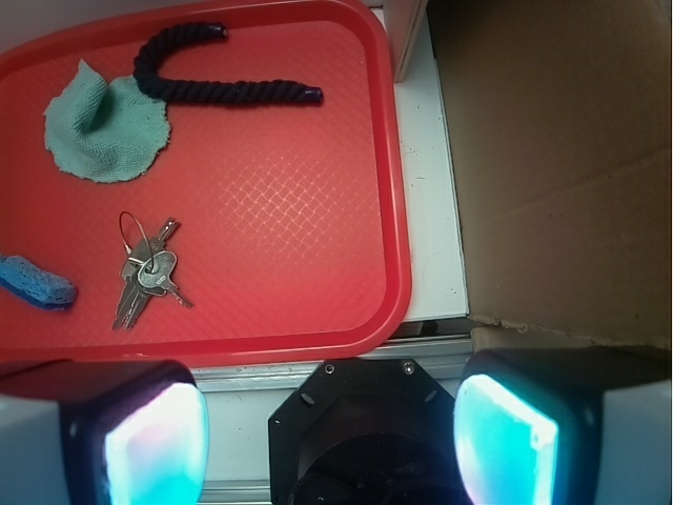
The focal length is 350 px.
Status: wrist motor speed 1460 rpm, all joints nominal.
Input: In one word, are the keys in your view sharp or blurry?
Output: Sharp
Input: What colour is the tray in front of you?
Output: Red
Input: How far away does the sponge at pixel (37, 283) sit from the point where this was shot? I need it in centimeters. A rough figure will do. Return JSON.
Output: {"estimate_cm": 26}
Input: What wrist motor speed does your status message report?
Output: 1460 rpm
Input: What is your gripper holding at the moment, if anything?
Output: Nothing, it's empty
